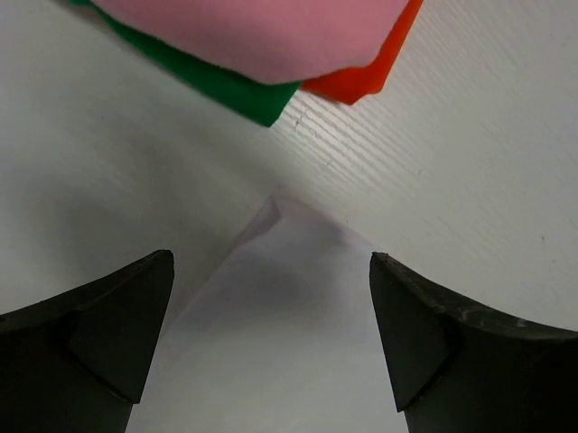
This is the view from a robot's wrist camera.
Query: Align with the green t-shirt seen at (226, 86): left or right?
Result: Relative to the gripper, the green t-shirt seen at (226, 86) is on the left.
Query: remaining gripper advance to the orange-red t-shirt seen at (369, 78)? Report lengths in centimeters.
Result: In the pointing direction, the distance still to close between the jaws and the orange-red t-shirt seen at (369, 78) is 5.7 centimeters.
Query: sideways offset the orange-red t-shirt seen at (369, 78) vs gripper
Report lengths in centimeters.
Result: Lining my fingers up with the orange-red t-shirt seen at (369, 78) takes a sideways move of 4.1 centimeters to the right.
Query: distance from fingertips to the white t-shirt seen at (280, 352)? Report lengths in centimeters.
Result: Right now, the white t-shirt seen at (280, 352) is 8.1 centimeters from the gripper tips.
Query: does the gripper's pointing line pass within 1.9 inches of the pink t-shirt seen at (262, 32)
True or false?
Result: False
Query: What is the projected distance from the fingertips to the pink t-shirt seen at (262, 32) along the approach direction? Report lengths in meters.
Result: To be level with the pink t-shirt seen at (262, 32), the gripper must still advance 0.024 meters.
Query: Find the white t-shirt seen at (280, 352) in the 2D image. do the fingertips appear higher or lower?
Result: The fingertips are higher in the 2D image.
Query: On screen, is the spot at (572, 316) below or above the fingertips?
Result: The spot at (572, 316) appears below the fingertips in the picture.
